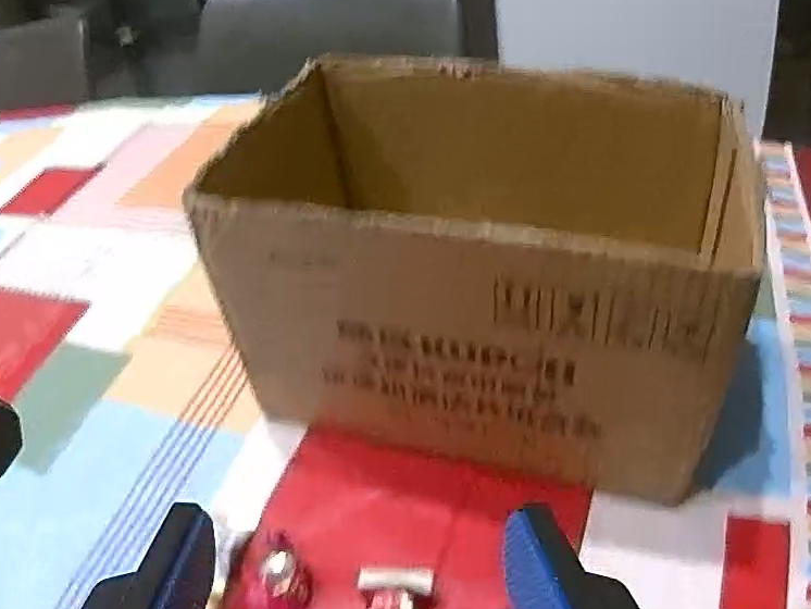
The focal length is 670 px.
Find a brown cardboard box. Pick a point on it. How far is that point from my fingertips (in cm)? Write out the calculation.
Where the fingertips would meet: at (364, 520), depth ≈ 12.9 cm
Brown cardboard box: at (478, 261), depth ≈ 23.3 cm
Ahead = object depth - fingertip depth = 23.3 - 12.9 = 10.4 cm
Right of the fingertips ≈ 4.1 cm
Down from the fingertips ≈ -6.3 cm
Straight-line distance = √(ahead² + right² + down²) = √(10.4² + 4.1² + (-6.3)²) = 12.8 cm
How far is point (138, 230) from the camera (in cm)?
55.7
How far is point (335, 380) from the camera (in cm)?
32.3
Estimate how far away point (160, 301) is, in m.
0.477
